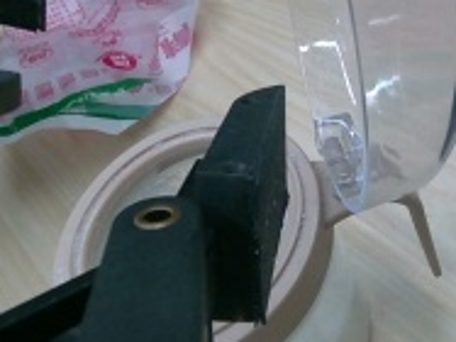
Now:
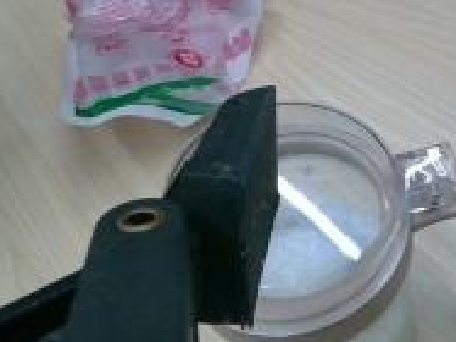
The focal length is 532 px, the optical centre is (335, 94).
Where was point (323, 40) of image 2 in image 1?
[267, 24]
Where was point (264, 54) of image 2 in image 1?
[206, 48]
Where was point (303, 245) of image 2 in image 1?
hidden
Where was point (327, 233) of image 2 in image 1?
hidden
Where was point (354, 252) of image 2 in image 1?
hidden
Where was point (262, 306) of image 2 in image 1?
hidden
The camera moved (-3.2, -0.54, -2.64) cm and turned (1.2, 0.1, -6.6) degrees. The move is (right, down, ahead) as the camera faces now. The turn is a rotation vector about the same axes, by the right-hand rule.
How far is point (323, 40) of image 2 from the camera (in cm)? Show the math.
Same point in image 1: (267, 24)
Lens distortion: small
Corrected for the turn = (267, 24) rotated by (-1.2, -0.1, 6.6) degrees = (274, 28)
Shift in x = 274 − 323 = -49 px
Pixels from centre = 274 − 335 = -61 px
Depth = (focal length × move right − pixels from centre × move ahead) / shift = (532 × (-3.2) − (-61) × (-2.64)) / (-49) = (-1702.4 − 161.04) / (-49) = -1863.44 / (-49) = 38.0 cm
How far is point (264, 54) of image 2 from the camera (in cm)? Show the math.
Same point in image 1: (206, 48)
Lens distortion: small
Corrected for the turn = (206, 48) rotated by (-1.2, -0.1, 6.6) degrees = (211, 45)
Shift in x = 211 − 264 = -53 px
Pixels from centre = 211 − 335 = -124 px
Depth = (focal length × move right − pixels from centre × move ahead) / shift = (532 × (-3.2) − (-124) × (-2.64)) / (-53) = (-1702.4 − 327.36) / (-53) = -2029.76 / (-53) = 38.3 cm
